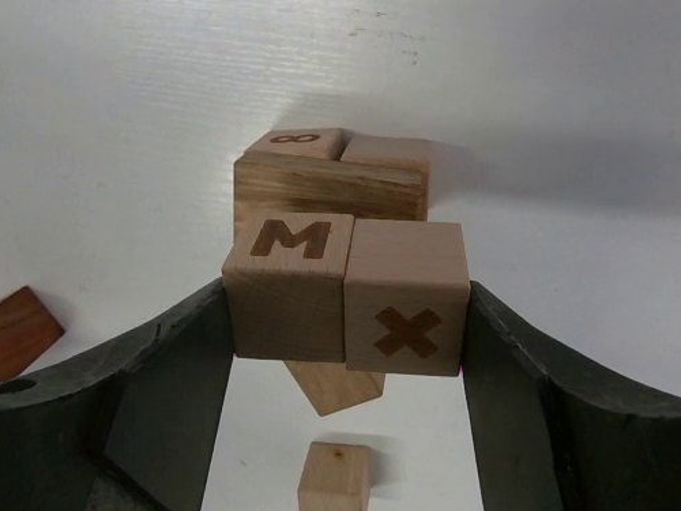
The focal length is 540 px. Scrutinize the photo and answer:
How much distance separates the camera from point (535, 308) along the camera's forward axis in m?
0.222

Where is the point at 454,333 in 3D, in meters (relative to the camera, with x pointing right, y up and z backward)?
(0.028, -0.019, -0.134)

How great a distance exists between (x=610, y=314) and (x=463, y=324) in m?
0.118

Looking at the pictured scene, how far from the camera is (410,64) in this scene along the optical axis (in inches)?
7.35

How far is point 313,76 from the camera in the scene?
19.4 cm

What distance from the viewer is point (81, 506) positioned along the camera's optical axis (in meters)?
0.074

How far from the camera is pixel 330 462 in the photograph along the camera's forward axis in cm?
26.2

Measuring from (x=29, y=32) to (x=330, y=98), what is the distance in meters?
0.118

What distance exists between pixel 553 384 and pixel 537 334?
0.085ft

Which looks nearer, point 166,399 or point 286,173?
point 166,399

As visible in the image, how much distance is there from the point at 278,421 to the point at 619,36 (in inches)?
8.80

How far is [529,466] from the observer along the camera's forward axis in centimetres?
8.2

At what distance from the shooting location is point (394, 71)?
0.189m

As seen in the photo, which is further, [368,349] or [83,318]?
[83,318]

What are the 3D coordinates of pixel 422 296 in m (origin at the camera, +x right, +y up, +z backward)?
(0.020, -0.010, -0.129)

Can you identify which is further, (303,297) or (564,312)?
(564,312)

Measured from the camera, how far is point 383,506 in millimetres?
287
